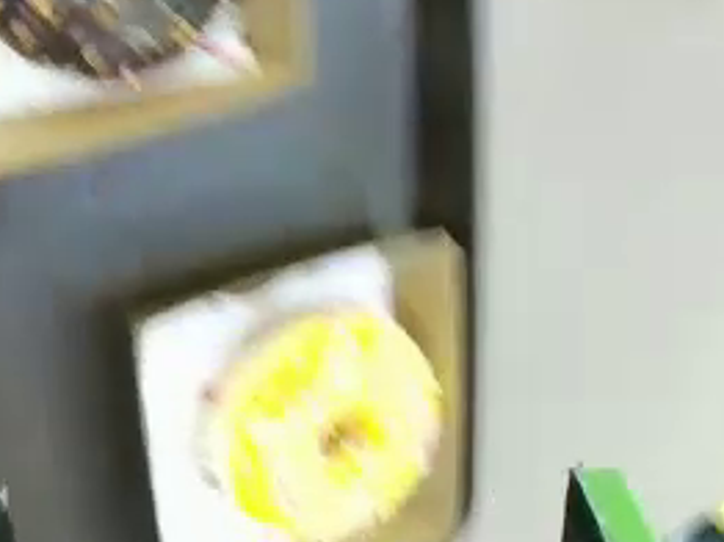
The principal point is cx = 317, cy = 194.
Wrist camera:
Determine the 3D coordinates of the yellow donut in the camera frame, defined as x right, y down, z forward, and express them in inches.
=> (0.1, 3.6, 14.4)
